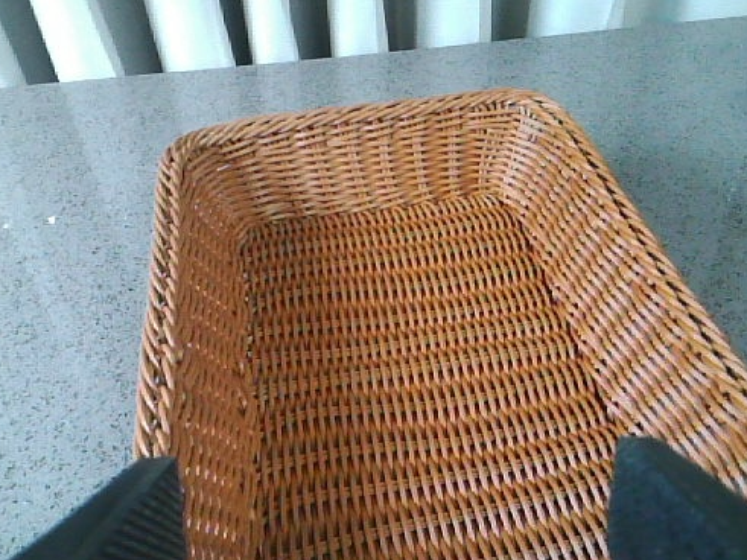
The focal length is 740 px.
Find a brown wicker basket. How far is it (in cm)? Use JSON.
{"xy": [419, 314], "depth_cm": 40.3}
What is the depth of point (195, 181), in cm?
43.1
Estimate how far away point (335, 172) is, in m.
0.46
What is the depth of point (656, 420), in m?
0.33
